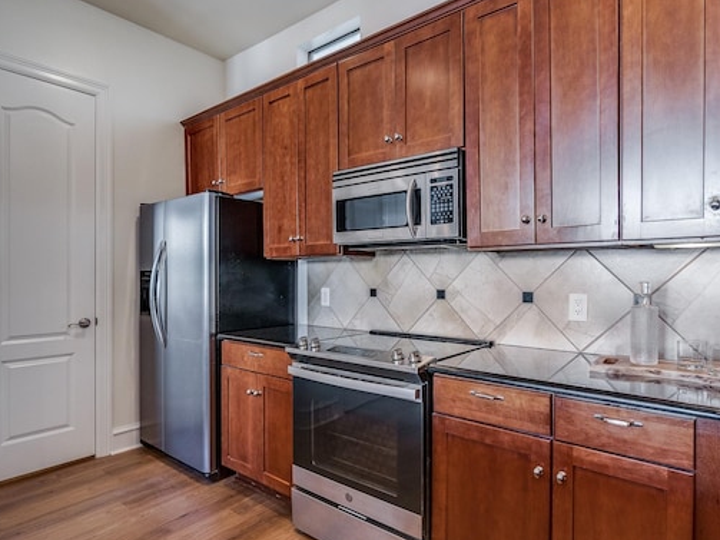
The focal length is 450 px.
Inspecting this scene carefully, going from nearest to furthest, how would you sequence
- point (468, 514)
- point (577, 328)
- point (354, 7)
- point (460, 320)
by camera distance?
point (468, 514) → point (577, 328) → point (460, 320) → point (354, 7)

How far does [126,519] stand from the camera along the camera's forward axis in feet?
7.75

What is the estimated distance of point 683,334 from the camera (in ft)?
5.52

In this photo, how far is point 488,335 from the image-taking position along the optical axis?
222 cm

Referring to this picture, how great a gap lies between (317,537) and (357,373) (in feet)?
2.75

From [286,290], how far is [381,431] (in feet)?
4.88

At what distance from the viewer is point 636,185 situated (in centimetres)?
150

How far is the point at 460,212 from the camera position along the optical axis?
1919 mm

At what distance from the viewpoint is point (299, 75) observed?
262 cm

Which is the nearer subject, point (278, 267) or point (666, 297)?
point (666, 297)

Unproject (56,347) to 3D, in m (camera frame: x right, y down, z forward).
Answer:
(-1.92, 0.49, 2.96)

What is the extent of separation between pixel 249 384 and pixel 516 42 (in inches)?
83.2

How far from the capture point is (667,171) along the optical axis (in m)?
1.44

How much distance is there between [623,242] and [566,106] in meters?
0.54

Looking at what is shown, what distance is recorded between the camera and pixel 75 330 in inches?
120

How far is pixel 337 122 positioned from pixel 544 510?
6.44ft

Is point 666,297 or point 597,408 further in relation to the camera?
point 666,297

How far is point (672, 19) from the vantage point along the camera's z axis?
1.42 meters

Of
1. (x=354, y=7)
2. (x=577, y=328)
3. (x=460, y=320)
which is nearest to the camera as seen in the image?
(x=577, y=328)

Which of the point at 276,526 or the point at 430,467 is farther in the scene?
the point at 276,526

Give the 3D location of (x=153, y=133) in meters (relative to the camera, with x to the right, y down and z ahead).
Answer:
(-1.52, -1.01, 3.43)

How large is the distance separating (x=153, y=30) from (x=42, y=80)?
2.94 feet

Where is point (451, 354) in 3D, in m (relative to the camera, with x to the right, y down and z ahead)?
(0.40, 0.36, 1.94)
